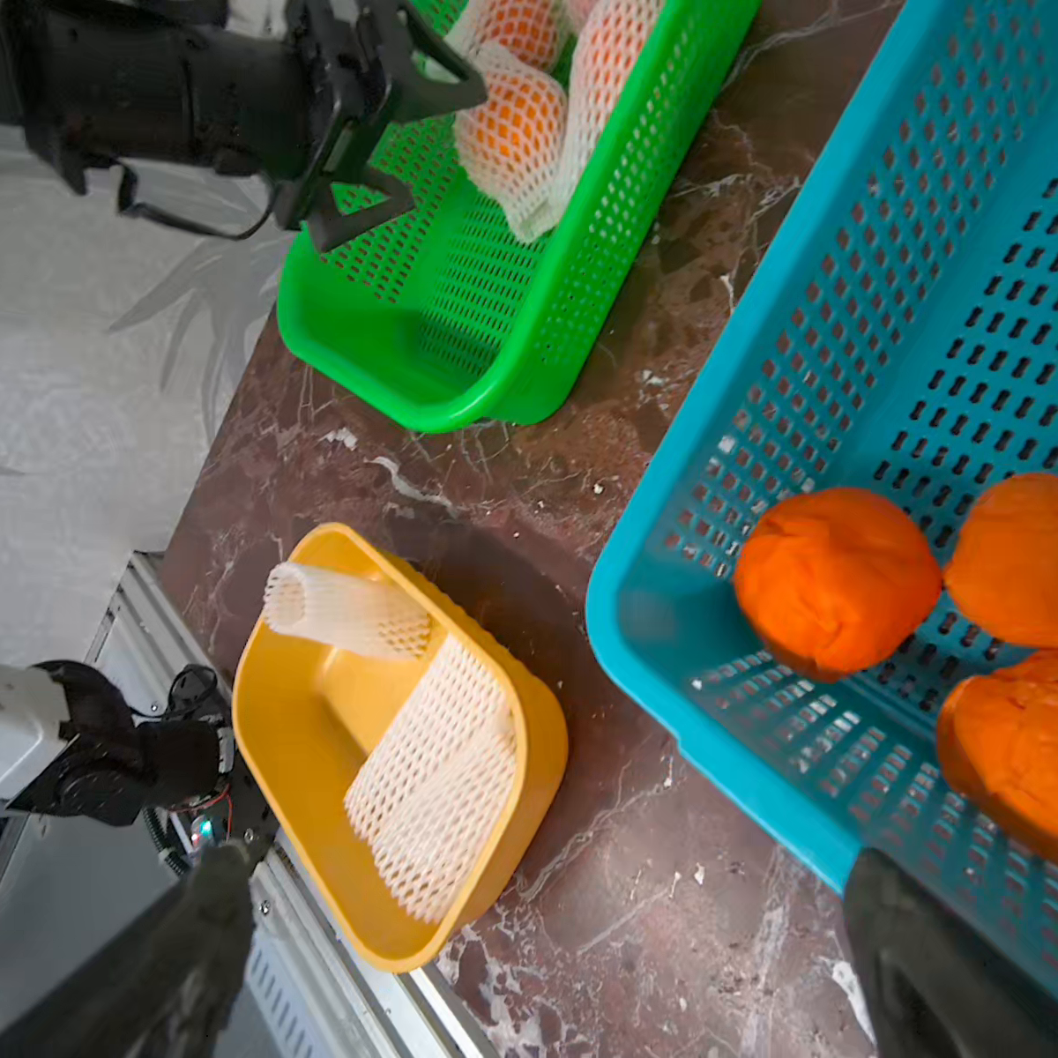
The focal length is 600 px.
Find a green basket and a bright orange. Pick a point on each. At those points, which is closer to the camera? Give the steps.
Green basket: at (451, 321), depth ≈ 47.5 cm
Bright orange: at (839, 578), depth ≈ 21.8 cm
Comparison: 21.8 < 47.5
Answer: bright orange
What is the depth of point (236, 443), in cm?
62.6
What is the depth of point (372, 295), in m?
0.486
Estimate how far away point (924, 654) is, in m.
0.260
